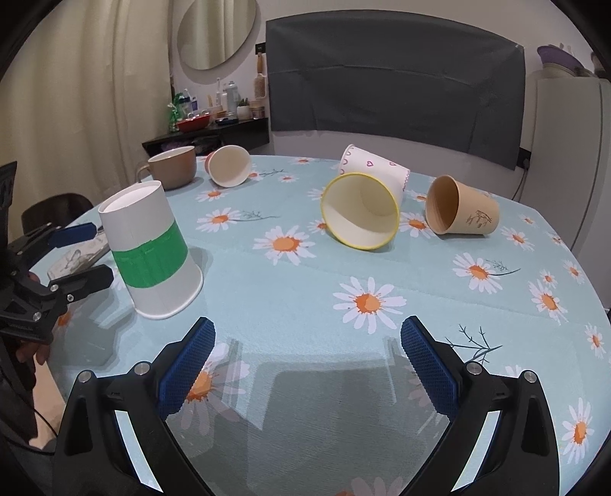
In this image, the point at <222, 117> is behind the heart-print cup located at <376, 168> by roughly seven hundred thirteen millimetres.
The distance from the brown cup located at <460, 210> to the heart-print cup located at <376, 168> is one hundred twenty-two millimetres.
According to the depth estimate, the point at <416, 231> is two hundred fifty-three millimetres from the camera.
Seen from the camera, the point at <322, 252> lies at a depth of two hundred twenty-four millimetres.
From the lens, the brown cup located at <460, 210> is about two hundred five millimetres away.
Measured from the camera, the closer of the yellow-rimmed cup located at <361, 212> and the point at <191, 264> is the point at <191, 264>.
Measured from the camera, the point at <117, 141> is eight hundred twenty millimetres away.
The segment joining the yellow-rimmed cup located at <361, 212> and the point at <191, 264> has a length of one hundred seventy-four millimetres.
